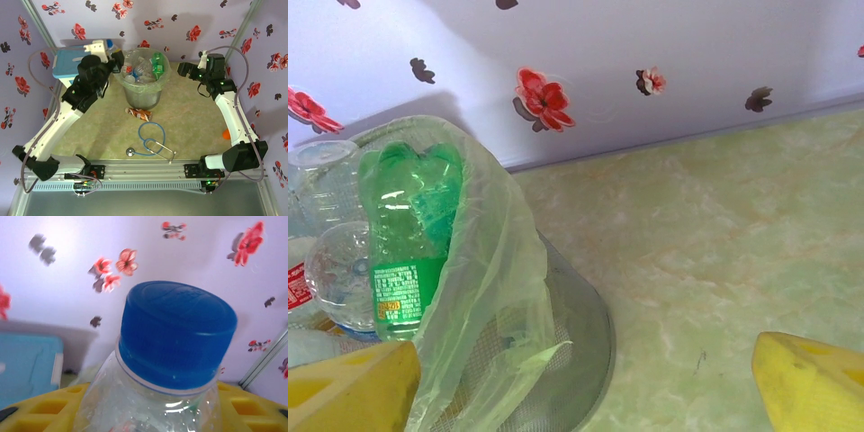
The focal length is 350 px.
Estimate how much forward motion is left before the fingertips draw level with the green bottle at x=410, y=226.
1) 0.197 meters
2) 0.108 meters
2
Sideways distance, fingertips to the green bottle at x=410, y=226?
1) left by 0.097 meters
2) right by 0.097 meters
1
